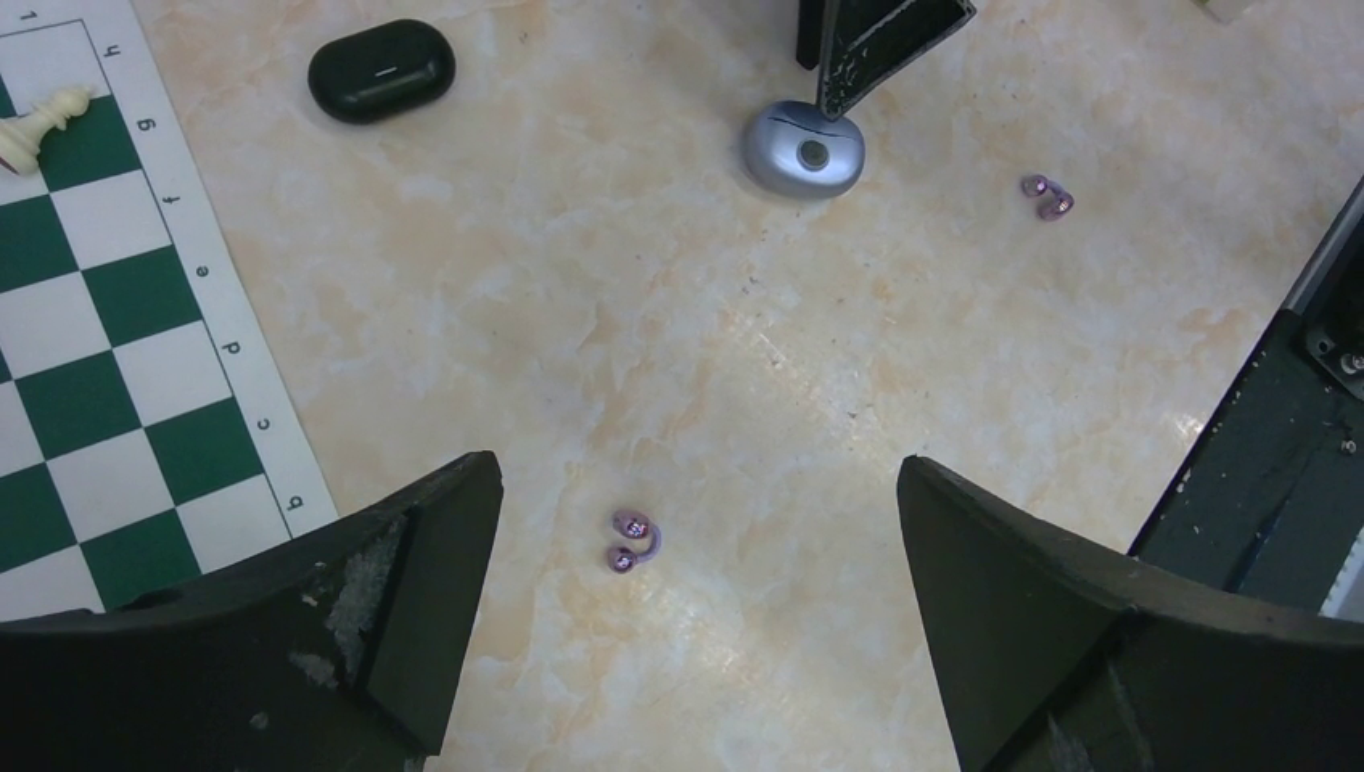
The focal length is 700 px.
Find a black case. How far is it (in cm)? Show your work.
Position in the image: (382, 71)
Edges: (313, 95), (450, 47)
Size in the image = sqrt((450 - 313)^2 + (95 - 47)^2) = 145 px
Actual size ≈ 6.6 cm
Distance = focal length * actual size / size in the image = 700 * 6.6 / 145 = 31.9 cm
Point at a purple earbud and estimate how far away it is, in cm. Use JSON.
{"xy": [632, 529], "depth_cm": 32.9}
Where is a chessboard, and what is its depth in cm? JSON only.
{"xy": [97, 404], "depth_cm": 29.4}
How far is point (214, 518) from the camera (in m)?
0.298
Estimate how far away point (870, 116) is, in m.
0.397
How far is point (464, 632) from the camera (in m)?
0.129
